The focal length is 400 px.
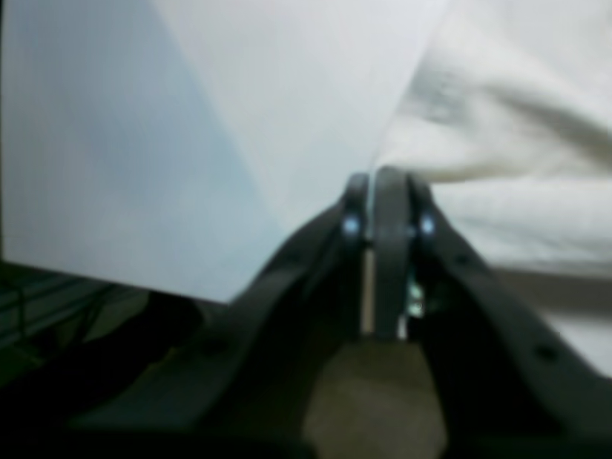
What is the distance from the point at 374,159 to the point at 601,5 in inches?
4.09

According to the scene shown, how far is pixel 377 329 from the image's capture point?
103 millimetres

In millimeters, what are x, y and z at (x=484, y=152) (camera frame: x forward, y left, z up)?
(146, -69, 30)

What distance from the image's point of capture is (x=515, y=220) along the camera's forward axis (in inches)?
5.67

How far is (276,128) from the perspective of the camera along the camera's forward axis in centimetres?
18.2

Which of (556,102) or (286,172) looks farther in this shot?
(286,172)

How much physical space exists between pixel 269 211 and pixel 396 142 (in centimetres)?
6.6

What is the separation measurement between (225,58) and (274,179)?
5.6 centimetres

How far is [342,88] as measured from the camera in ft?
0.56

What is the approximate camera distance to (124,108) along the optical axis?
20.4cm

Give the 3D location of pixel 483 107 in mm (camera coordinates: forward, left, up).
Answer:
(142, -67, 46)

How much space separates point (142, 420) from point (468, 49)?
0.501 feet

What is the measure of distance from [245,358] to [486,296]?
0.04m

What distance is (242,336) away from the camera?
0.07 meters

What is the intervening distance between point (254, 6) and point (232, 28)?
1.4cm

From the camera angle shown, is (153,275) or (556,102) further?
(153,275)

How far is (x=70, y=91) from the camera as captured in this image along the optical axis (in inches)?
8.33

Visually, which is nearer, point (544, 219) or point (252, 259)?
point (544, 219)

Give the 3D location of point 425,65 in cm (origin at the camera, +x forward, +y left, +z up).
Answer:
(15.4, -4.8, 6.6)

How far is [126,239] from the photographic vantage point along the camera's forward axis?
21.7 centimetres

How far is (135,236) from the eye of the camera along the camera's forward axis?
0.21 m
